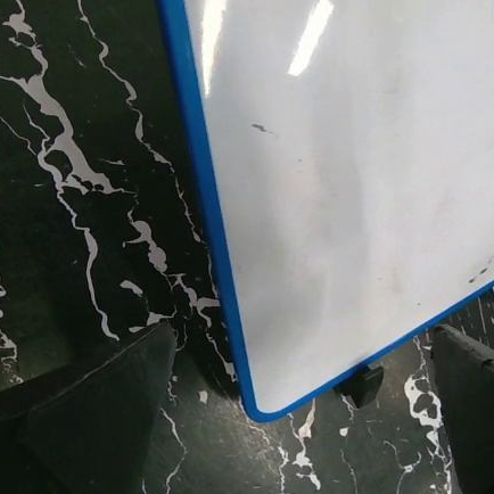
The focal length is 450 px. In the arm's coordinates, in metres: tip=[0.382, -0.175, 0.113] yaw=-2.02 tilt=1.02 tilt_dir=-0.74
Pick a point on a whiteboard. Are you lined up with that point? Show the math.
Whiteboard: pixel (392, 150)
Spot straight below the gripper: (263, 331)
Error right in the picture: about 0.035 m
Error up in the picture: about 0.069 m
Picture right, in the arm's axes = (cos(yaw), sin(yaw)) = (cos(-2.02), sin(-2.02)) = (-0.434, -0.901)
Picture up, in the arm's axes = (-sin(yaw), cos(yaw)) = (0.901, -0.434)
Move = error right * picture right + error up * picture up = 0.035 * (-0.434, -0.901) + 0.069 * (0.901, -0.434) = (0.047, -0.061) m
New position = tip + move = (0.382, -0.175) + (0.047, -0.061) = (0.429, -0.236) m
Length of the move = sqrt(0.047^2 + (-0.061)^2) = 0.077 m
Lined up (within 0.02 m)? 0.077 >= 0.02, so no
